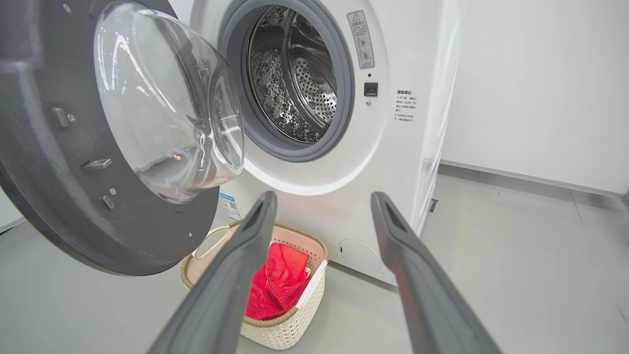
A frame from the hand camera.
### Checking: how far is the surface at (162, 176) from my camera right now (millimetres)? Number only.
274

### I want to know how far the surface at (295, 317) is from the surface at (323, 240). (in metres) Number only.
0.209

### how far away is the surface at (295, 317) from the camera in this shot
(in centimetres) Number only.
40.2

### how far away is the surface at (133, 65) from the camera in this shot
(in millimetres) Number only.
236

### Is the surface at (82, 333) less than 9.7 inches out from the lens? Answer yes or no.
no

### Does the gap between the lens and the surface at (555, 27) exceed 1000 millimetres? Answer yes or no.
no

